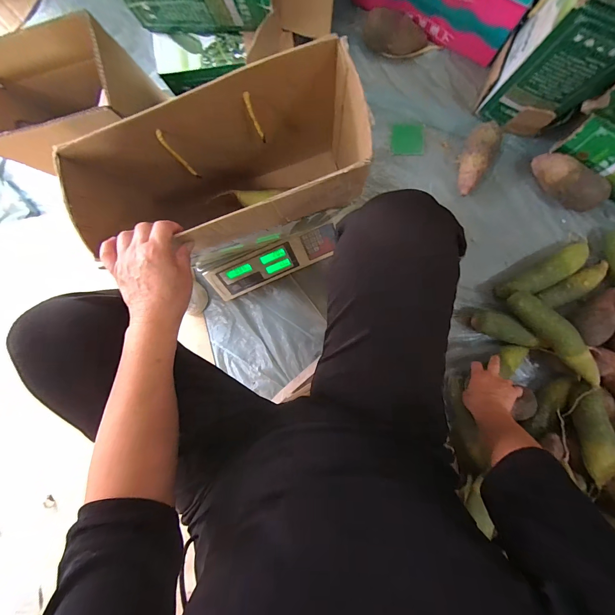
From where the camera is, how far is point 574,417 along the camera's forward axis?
612mm

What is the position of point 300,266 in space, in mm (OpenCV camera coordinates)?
(-17, -96, 681)

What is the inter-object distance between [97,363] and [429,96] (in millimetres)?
824

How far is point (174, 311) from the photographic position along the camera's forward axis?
0.32m

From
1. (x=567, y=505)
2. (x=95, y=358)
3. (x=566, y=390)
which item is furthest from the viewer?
(x=566, y=390)

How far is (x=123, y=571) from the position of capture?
219 millimetres

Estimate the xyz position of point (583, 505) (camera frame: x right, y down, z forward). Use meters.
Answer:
(0.255, 0.183, 0.267)

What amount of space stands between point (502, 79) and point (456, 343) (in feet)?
1.80

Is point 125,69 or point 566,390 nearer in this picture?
point 125,69

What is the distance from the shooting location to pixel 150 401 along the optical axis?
11.38 inches

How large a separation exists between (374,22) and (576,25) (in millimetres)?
360

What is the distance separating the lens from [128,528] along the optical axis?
238mm

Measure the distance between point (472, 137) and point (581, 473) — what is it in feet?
2.39

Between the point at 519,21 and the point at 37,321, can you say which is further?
the point at 519,21

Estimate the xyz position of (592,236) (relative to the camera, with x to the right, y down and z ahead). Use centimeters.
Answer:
(63.8, -15.9, 64.7)

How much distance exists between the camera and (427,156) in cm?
66.9

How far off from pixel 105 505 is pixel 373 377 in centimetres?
29.5

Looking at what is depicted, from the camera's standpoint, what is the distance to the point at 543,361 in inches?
26.68

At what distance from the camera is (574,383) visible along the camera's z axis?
62.3cm

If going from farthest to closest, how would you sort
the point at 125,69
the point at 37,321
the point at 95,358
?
the point at 125,69
the point at 95,358
the point at 37,321

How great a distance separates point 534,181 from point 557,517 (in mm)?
686

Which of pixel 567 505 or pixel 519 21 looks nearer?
pixel 567 505

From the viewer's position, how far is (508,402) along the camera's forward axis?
0.52m
